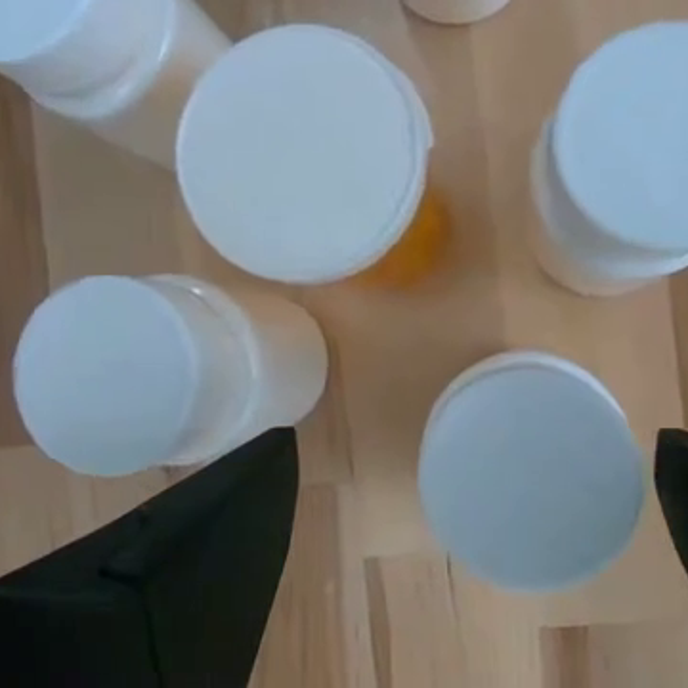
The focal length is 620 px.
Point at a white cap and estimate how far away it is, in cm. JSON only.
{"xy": [304, 127], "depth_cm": 10.5}
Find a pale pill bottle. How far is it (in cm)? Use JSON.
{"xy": [666, 136], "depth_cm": 9.3}
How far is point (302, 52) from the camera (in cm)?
10.6
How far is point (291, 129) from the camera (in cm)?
10.6
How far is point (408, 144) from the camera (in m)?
0.104
